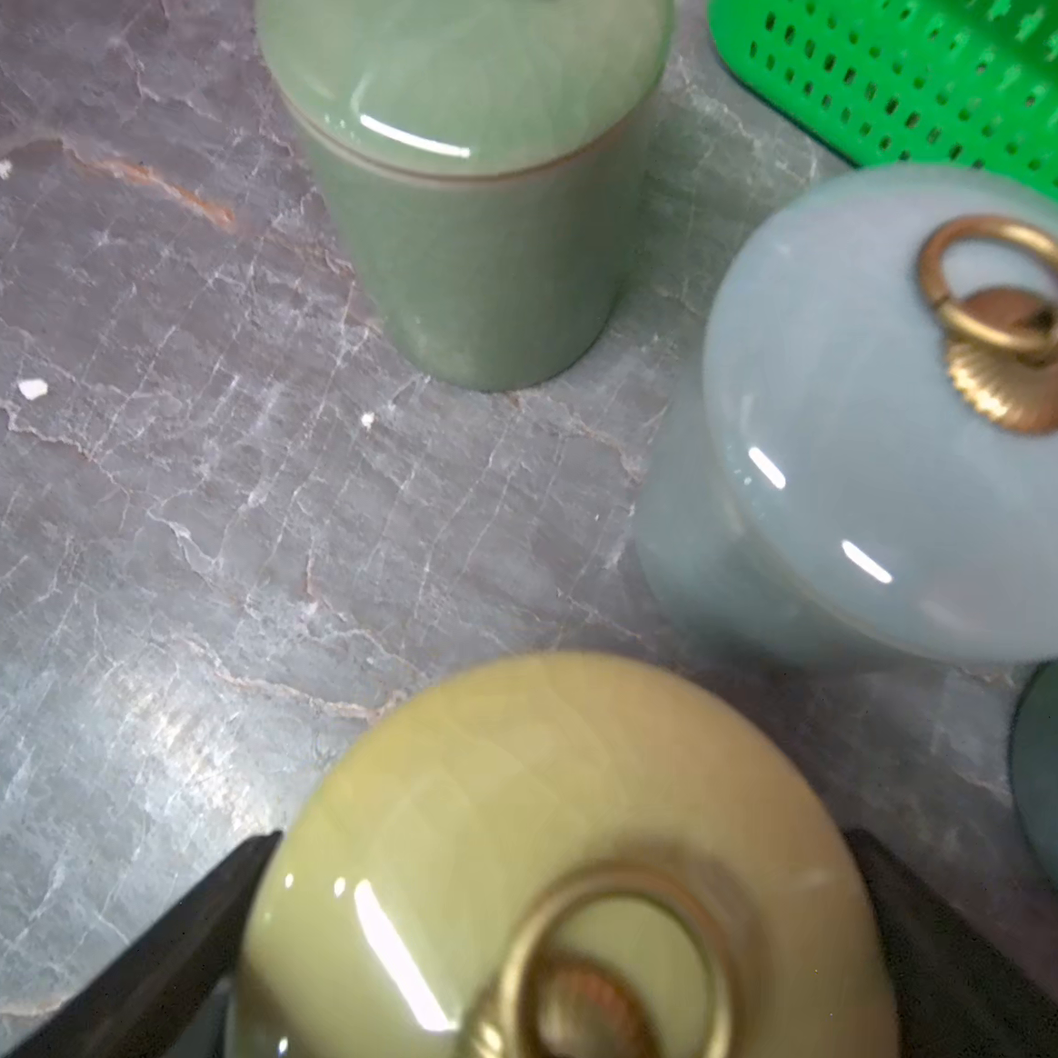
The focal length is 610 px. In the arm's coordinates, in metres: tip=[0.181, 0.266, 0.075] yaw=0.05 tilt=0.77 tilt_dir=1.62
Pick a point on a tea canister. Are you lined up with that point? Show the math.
Tea canister: pixel (929, 472)
Spot straight below the gripper: (548, 874)
Offset right in the picture: about 0.054 m
Offset up in the picture: about 0.053 m
Picture right, in the arm's axes = (cos(yaw), sin(yaw)) = (cos(0.05), sin(0.05)) = (0.999, 0.050)
Picture up, in the arm's axes = (-sin(yaw), cos(yaw)) = (-0.050, 0.999)
Move = offset right * picture right + offset up * picture up = 0.054 * (0.999, 0.050) + 0.053 * (-0.050, 0.999) = (0.051, 0.056) m
New position = tip + move = (0.181, 0.266) + (0.051, 0.056) = (0.232, 0.322) m
Length of the move = sqrt(0.051^2 + 0.056^2) = 0.076 m
Lined up (within 0.02 m)? 0.076 >= 0.02, so no
